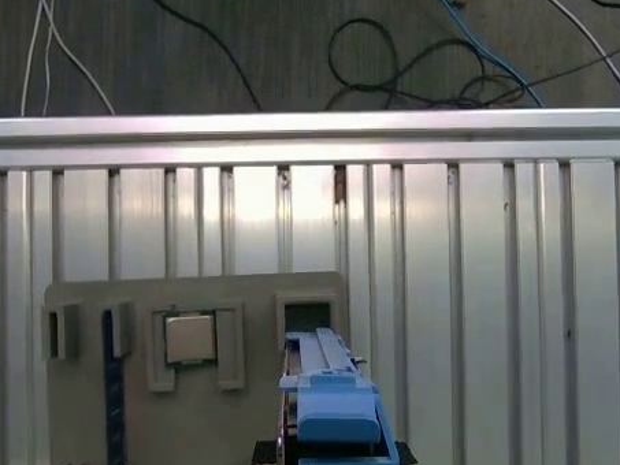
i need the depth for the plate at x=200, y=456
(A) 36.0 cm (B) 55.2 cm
A
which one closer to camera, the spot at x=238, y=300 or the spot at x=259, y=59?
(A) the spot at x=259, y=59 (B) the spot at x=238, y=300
B
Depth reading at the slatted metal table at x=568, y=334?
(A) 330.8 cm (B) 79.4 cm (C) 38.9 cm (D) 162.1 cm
C
